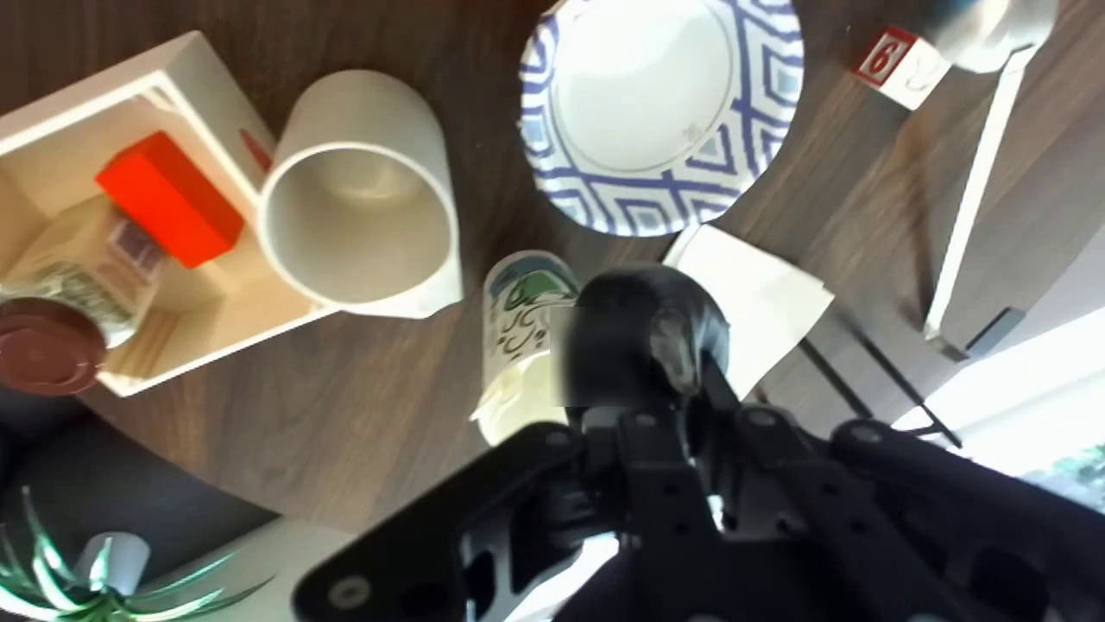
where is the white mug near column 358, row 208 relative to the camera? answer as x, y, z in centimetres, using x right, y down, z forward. -10.5, -5.6, 33.8
